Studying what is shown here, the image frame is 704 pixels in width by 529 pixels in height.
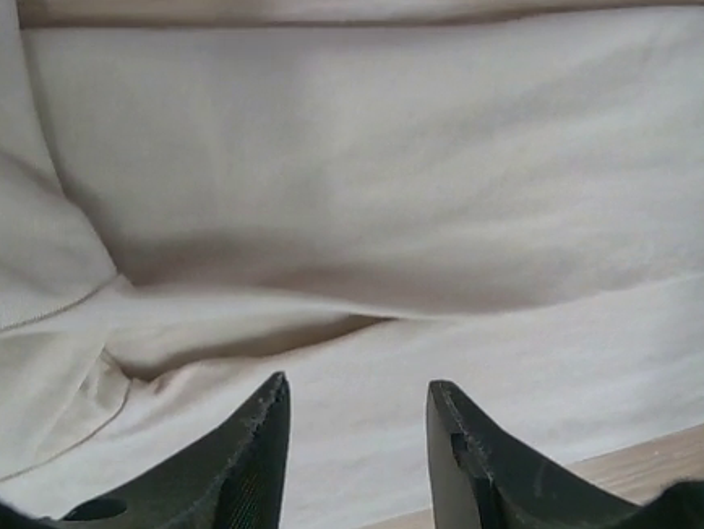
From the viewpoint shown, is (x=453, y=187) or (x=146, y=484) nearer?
(x=146, y=484)

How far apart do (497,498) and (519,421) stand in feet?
0.773

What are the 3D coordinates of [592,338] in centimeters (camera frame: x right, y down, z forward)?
(11.0, 3.4, 28.5)

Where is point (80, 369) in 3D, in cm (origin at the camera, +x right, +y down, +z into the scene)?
(-8.8, 3.4, 20.7)

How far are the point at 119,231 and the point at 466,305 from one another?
0.426 feet

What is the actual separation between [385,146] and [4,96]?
4.12 inches

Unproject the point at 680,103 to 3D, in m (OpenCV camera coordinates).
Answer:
(0.121, -0.059, 0.232)

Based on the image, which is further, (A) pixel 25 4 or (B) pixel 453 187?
(B) pixel 453 187

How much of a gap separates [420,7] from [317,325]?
0.110m

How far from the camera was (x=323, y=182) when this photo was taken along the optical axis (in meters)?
0.202

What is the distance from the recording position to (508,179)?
224mm

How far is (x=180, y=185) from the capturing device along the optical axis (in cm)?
18.8

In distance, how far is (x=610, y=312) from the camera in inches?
11.05

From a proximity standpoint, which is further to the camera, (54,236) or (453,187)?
(453,187)

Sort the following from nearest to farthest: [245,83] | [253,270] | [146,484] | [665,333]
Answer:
[146,484], [245,83], [253,270], [665,333]

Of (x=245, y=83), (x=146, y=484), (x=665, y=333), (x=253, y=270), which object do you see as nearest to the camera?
(x=146, y=484)

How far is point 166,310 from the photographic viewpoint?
0.674 ft

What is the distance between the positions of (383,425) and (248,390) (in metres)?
0.066

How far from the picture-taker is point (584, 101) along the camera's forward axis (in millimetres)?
219

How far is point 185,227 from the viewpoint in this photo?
0.195m

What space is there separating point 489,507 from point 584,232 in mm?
194

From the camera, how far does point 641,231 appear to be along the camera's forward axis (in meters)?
0.259

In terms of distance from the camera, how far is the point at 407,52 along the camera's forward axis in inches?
7.49
